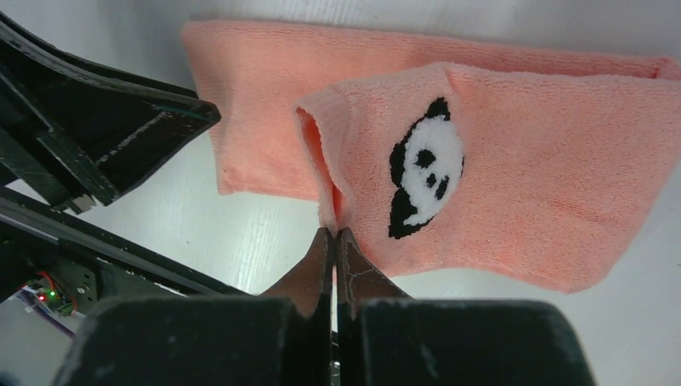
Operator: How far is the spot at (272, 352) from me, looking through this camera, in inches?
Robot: about 1.3 in
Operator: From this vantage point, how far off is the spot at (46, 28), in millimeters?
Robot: about 250 mm
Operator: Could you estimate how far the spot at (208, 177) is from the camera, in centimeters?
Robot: about 28.4 cm
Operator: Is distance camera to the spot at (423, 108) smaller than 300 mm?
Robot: yes
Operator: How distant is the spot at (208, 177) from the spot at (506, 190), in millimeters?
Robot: about 221 mm
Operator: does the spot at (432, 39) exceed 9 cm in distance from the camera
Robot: yes
